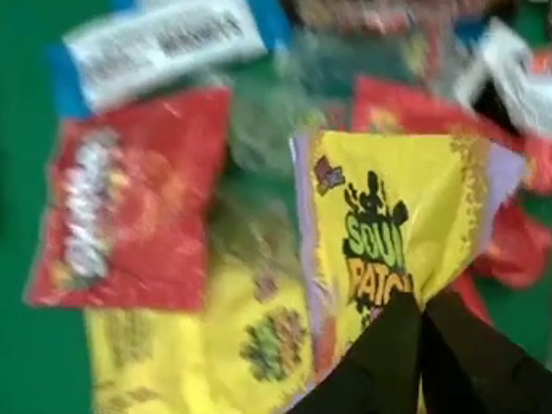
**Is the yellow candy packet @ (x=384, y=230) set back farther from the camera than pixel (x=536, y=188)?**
no

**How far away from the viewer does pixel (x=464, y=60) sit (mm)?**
181 mm

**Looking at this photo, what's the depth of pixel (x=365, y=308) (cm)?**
11.2 cm

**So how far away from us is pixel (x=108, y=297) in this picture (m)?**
0.193 m

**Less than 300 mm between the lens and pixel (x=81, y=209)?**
yes

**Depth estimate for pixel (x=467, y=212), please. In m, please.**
0.100 m

